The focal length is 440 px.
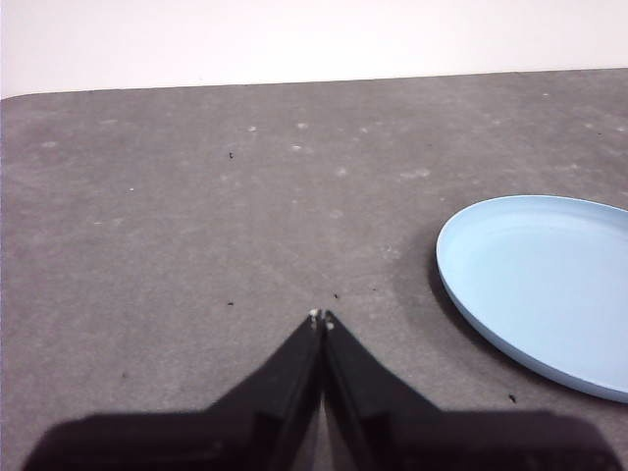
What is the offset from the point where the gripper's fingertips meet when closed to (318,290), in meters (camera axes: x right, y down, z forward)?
(-0.002, 0.012, 0.186)

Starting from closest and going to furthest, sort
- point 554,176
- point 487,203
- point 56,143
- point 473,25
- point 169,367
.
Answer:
point 169,367 < point 487,203 < point 554,176 < point 56,143 < point 473,25

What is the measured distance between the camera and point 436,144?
0.545 m

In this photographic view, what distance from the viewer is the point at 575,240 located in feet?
1.198

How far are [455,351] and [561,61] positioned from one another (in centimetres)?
77.1

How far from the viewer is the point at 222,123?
1.959 ft

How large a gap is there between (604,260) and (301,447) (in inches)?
13.18

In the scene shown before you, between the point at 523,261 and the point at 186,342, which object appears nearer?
the point at 186,342

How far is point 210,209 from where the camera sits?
0.411m

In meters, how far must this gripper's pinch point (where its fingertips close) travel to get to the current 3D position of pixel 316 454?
0.121

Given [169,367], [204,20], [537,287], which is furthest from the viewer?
[204,20]

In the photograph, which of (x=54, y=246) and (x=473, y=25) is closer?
(x=54, y=246)

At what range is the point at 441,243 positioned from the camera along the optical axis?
0.333 meters

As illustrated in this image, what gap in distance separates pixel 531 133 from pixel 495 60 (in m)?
0.296

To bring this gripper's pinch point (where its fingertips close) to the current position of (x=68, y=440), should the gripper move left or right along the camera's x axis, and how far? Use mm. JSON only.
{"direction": "left", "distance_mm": 30}

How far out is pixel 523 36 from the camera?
2.584ft

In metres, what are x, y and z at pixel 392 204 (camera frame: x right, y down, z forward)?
(0.068, -0.030, 0.423)

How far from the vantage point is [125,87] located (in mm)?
714

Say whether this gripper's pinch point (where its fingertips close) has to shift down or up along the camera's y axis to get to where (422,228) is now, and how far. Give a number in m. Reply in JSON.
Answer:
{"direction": "up", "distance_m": 0.034}

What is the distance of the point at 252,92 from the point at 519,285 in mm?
530

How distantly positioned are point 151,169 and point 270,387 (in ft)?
1.437

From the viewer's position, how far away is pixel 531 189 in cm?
45.1

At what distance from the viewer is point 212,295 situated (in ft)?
1.029

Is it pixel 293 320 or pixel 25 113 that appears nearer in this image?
pixel 293 320

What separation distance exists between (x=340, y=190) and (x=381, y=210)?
52 millimetres

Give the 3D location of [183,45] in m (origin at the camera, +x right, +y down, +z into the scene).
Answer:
(-0.216, -0.297, 0.696)

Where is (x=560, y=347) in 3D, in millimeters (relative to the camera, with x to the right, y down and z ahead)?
(146, 68, 273)
